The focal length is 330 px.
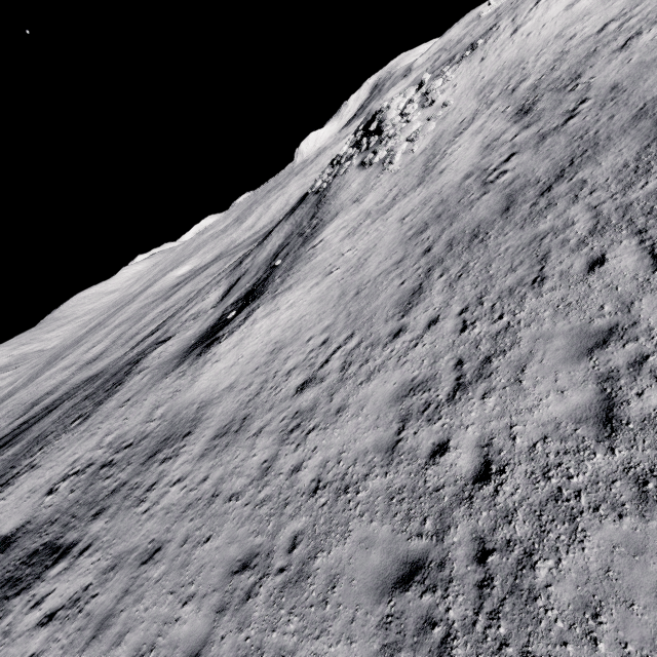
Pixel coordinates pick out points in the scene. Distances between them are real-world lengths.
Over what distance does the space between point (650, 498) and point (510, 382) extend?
284 centimetres

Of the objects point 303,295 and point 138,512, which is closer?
point 138,512

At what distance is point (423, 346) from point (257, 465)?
6261 millimetres

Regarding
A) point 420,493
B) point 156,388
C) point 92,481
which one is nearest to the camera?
point 420,493

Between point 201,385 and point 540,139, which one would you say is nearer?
point 540,139

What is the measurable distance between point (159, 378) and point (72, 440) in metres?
7.81

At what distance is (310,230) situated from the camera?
2547cm

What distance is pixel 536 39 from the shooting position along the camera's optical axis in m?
18.5

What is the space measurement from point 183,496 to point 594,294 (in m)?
13.3

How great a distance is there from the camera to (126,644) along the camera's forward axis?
26.0 feet

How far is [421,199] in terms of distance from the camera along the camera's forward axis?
16281 millimetres

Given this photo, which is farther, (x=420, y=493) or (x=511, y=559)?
(x=420, y=493)

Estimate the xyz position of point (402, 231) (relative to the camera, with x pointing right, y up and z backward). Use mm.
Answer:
(3475, 4529, -15336)

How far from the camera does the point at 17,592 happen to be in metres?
12.0

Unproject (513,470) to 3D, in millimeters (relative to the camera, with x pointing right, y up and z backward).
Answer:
(3362, -2580, -5961)

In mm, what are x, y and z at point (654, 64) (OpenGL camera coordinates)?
(11340, 9197, -11430)

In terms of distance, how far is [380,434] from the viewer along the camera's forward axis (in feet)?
27.2

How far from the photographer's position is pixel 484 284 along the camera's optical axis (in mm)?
9711

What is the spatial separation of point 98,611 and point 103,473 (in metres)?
7.90

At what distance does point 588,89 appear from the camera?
1300 centimetres

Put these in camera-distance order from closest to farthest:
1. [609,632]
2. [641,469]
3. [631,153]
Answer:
[609,632], [641,469], [631,153]

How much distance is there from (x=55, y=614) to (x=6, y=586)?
4.98 metres

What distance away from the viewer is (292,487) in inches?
345
